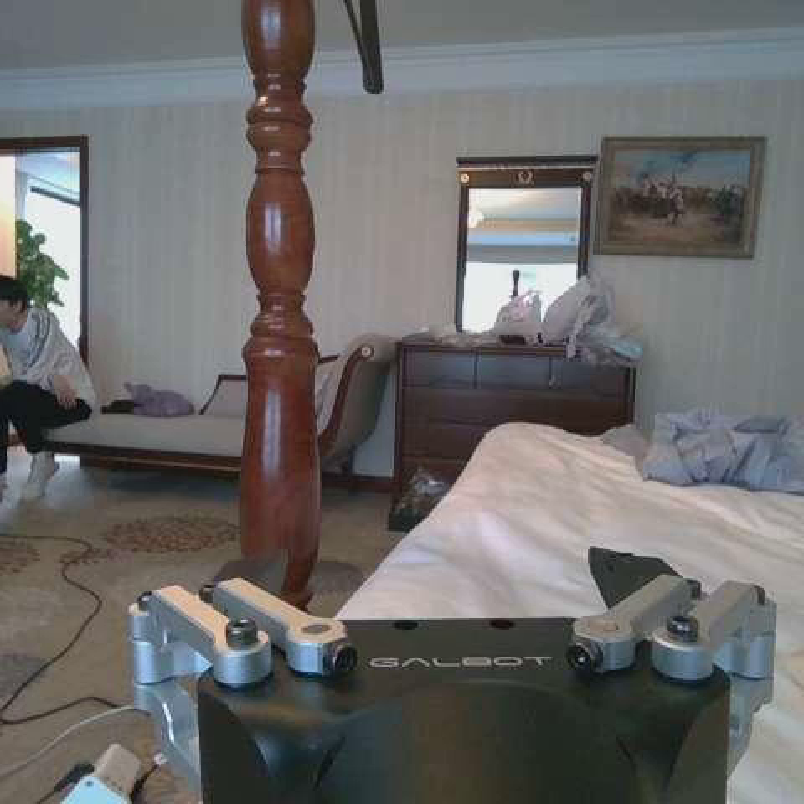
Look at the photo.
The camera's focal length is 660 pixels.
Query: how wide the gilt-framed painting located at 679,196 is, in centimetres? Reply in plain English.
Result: Measured across, the gilt-framed painting located at 679,196 comes to 80.8 centimetres.
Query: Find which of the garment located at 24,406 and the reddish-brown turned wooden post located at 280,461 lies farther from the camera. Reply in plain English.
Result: Comparing the garment located at 24,406 with the reddish-brown turned wooden post located at 280,461, the object at greater depth is the garment.
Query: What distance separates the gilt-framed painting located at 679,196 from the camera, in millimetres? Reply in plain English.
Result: Looking through the camera, the gilt-framed painting located at 679,196 is about 3457 millimetres away.
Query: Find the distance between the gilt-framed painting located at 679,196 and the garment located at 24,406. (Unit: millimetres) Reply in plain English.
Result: Going straight from the gilt-framed painting located at 679,196 to the garment located at 24,406 covers 3557 millimetres.
